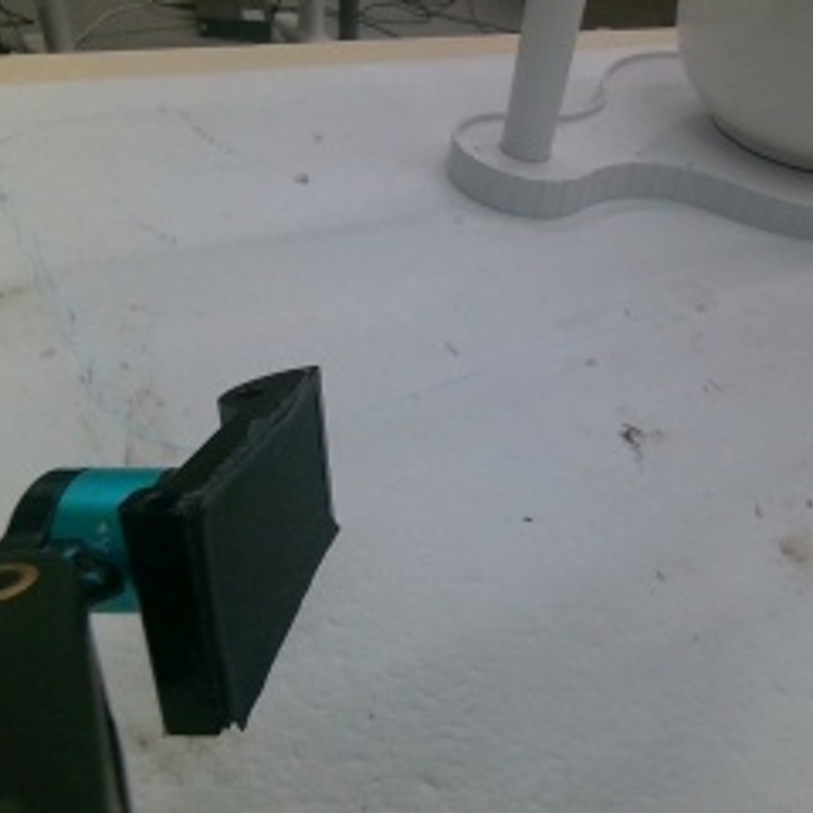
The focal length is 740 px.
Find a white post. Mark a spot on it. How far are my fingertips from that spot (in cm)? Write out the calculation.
Where the fingertips would meet: at (581, 455), depth ≈ 11.4 cm
White post: at (536, 106), depth ≈ 27.3 cm
Ahead = object depth - fingertip depth = 27.3 - 11.4 = 15.9 cm
Right of the fingertips ≈ -0.3 cm
Down from the fingertips ≈ -11.9 cm
Distance = √(ahead² + right² + down²) = √(15.9² + (-0.3)² + (-11.9)²) = 19.9 cm
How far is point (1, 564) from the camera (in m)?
0.064
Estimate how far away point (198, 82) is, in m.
0.308
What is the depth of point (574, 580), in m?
0.170
